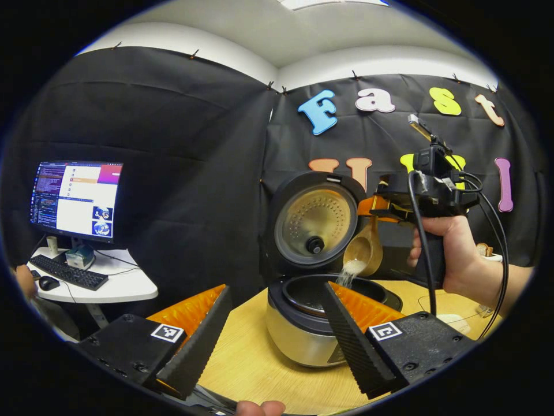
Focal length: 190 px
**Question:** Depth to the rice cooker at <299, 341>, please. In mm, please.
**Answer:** 214 mm

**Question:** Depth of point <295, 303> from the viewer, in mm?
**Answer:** 256 mm

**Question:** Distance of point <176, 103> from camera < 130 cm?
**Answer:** Yep

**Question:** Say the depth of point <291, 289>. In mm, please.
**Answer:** 317 mm

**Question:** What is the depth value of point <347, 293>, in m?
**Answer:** 0.119 m

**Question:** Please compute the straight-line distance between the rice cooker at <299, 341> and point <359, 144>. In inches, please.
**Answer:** 35.6 in

